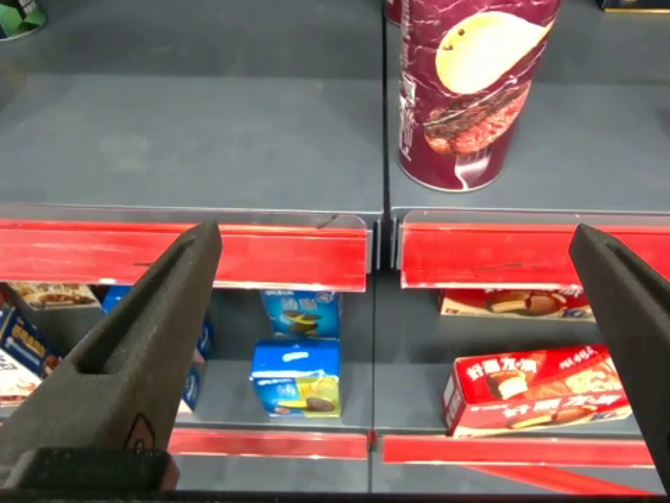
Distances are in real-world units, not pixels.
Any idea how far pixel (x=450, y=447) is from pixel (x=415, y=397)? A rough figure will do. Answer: 7 centimeters
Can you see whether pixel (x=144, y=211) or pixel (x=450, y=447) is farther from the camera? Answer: pixel (x=450, y=447)
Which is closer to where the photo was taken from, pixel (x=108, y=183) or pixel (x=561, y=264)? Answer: pixel (x=561, y=264)
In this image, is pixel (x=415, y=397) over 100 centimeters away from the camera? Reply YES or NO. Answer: NO
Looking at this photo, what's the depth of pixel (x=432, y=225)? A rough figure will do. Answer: 25 centimeters
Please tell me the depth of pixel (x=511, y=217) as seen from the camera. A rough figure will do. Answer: 25 centimeters
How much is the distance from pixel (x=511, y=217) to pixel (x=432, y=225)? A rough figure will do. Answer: 5 centimeters
